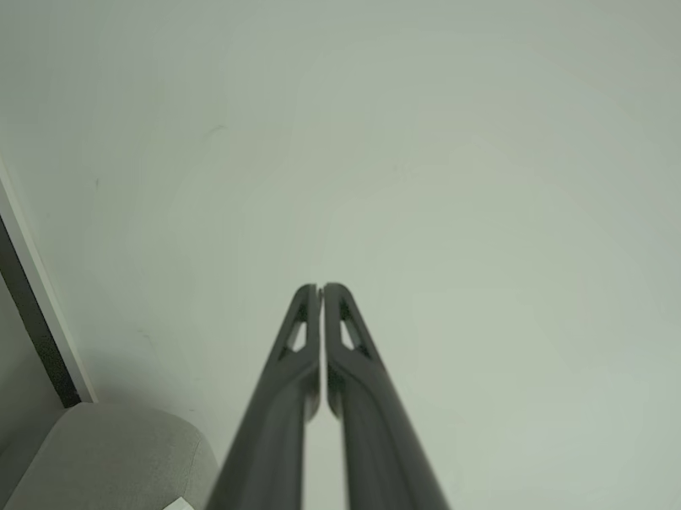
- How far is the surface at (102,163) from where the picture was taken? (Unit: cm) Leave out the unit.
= 55.1
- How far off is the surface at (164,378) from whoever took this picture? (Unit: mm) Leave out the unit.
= 764
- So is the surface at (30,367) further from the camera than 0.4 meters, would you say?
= yep
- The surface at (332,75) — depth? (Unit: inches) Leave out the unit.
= 20.4
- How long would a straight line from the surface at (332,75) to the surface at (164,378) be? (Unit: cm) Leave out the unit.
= 61.6
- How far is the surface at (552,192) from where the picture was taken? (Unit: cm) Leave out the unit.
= 60.7
